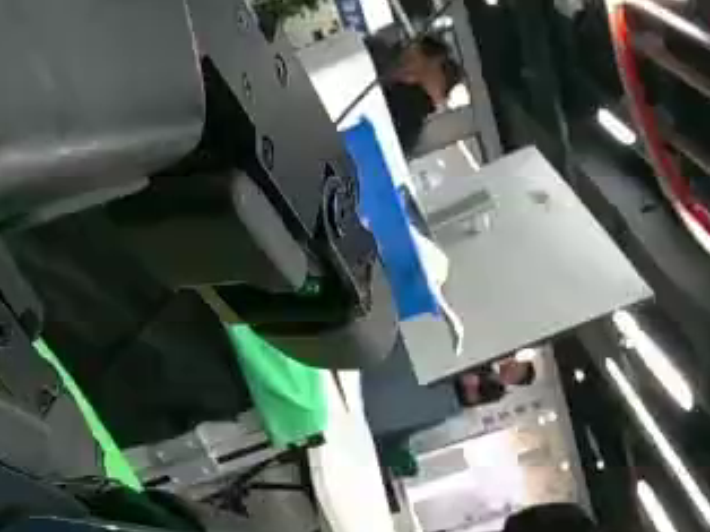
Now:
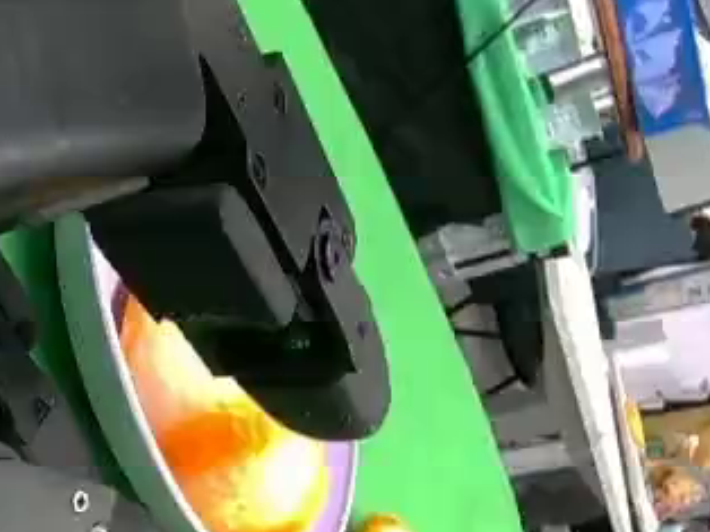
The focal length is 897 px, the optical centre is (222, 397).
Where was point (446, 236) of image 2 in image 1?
[204, 432]
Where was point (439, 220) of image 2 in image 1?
[194, 419]
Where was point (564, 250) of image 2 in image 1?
[320, 438]
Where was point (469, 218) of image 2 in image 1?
[223, 415]
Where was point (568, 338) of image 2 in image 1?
[338, 524]
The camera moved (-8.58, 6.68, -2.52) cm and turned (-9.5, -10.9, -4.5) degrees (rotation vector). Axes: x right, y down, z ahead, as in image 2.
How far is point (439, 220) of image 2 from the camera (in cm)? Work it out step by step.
In image 1: (194, 419)
Lens distortion: small
Corrected for the turn = (194, 419) rotated by (9.5, 10.9, 4.5) degrees = (371, 273)
Disparity in x = 371 − 439 = -68 px
Pixels from centre = 371 − 222 = 149 px
Depth = (focal length × move right − pixels from centre × move ahead) ÷ disparity = (897 × (-8.58) − 149 × (-2.52)) ÷ (-68) = (-7696.26 − (-375.48)) ÷ (-68) = -7320.78 ÷ (-68) = 107.7 cm
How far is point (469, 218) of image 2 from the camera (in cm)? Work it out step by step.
In image 1: (223, 415)
Lens distortion: small
Corrected for the turn = (223, 415) rotated by (9.5, 10.9, 4.5) degrees = (401, 271)
Disparity in x = 401 − 469 = -68 px
Pixels from centre = 401 − 222 = 179 px
Depth = (focal length × move right − pixels from centre × move ahead) ÷ disparity = (897 × (-8.58) − 179 × (-2.52)) ÷ (-68) = (-7696.26 − (-451.08)) ÷ (-68) = -7245.18 ÷ (-68) = 106.5 cm
